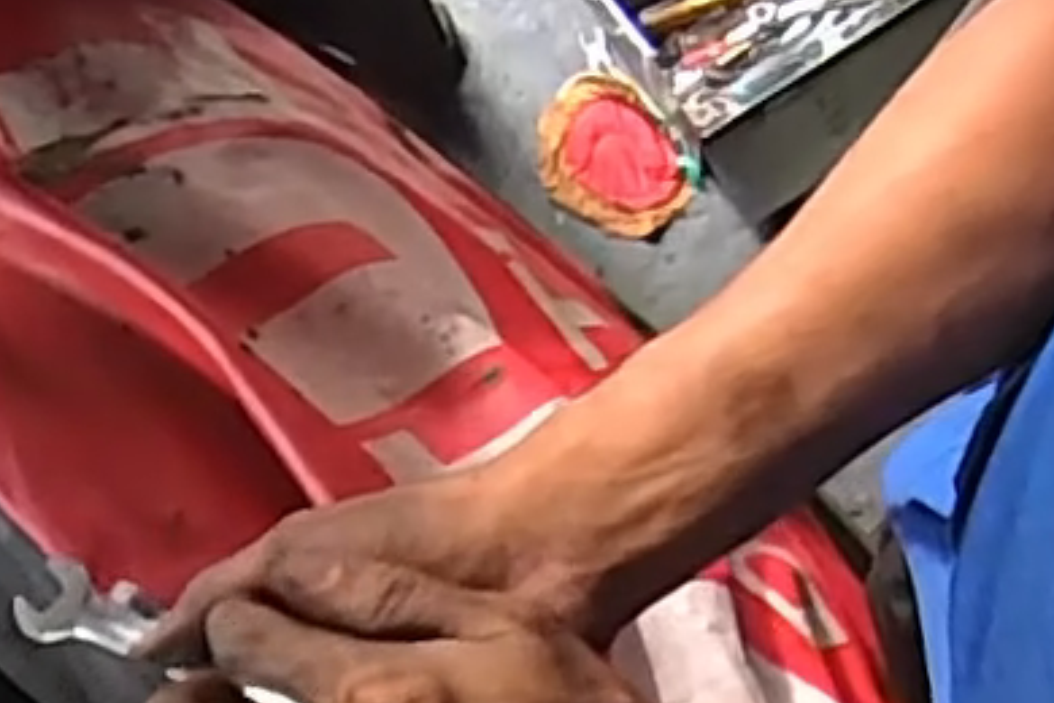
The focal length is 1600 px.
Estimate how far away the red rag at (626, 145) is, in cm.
181.3
